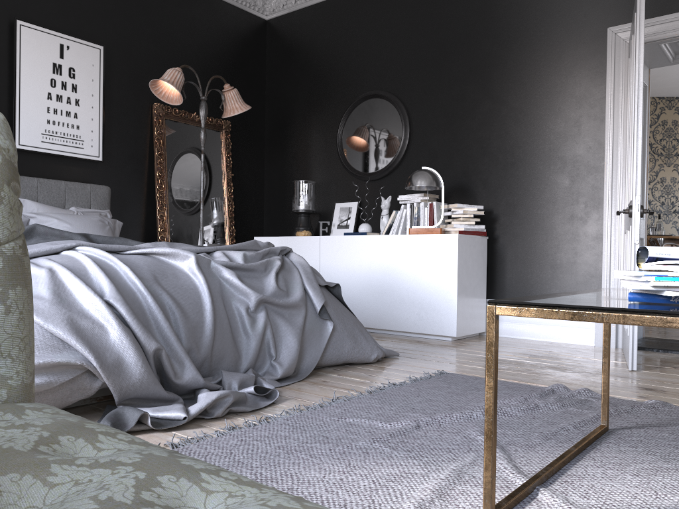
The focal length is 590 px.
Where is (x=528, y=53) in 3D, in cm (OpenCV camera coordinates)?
(163, -184, 507)

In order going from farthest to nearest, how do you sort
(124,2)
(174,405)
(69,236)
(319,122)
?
(319,122) > (124,2) > (69,236) > (174,405)

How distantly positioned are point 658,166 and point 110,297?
1158 centimetres

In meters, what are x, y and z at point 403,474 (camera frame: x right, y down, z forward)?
(0.20, 0.64, 1.79)

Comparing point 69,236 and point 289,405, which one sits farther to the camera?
point 69,236

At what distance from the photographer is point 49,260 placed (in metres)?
2.60

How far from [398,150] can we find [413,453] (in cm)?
427

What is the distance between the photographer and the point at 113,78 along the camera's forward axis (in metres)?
5.54

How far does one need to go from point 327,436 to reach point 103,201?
156 inches

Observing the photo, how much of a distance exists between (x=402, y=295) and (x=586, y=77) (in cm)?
233

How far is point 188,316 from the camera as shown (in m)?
2.81

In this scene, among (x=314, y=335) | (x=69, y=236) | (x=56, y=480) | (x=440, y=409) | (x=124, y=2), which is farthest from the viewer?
(x=124, y=2)

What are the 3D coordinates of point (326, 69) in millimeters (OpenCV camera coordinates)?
(-143, -2175, 6488)

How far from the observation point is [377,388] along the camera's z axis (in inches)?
117

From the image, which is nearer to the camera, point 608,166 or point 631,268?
point 631,268

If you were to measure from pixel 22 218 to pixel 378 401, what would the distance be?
3.26 meters

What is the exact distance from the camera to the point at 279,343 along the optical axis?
126 inches

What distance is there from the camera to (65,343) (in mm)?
2320

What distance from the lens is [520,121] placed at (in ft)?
16.8

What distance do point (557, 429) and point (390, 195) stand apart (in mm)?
3931

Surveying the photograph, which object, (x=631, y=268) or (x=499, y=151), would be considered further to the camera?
(x=499, y=151)

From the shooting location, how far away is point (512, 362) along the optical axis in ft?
12.7

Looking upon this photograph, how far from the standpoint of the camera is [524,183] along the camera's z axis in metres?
5.10
